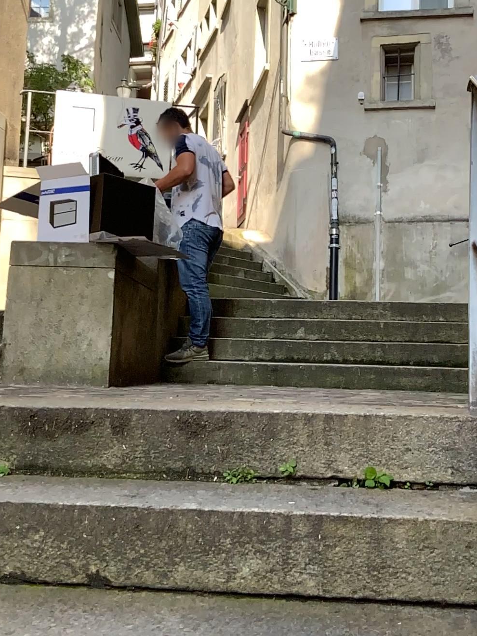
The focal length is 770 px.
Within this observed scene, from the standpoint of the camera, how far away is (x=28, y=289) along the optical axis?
361cm

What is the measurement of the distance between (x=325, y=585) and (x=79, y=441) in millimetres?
747

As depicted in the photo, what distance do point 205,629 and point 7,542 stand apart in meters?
0.52

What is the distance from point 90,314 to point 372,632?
96.9 inches

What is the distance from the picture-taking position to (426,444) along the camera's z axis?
73.7 inches

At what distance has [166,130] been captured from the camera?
187 inches

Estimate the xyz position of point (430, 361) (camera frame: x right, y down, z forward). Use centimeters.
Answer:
(117, 27, 469)

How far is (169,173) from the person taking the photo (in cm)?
485

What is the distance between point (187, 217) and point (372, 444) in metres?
3.16

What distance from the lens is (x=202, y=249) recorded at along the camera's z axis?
16.0 ft

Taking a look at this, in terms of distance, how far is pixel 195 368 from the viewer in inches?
178

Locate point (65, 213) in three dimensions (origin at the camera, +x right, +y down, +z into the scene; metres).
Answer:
(-0.83, -0.50, 3.72)

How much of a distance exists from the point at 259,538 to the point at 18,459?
27.6 inches

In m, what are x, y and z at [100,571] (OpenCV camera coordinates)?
(-0.28, 0.52, 1.63)

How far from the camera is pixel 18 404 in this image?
79.1 inches

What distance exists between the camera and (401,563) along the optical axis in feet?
5.07

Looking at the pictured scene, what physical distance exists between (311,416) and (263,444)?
14 cm

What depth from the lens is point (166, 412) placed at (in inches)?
78.6
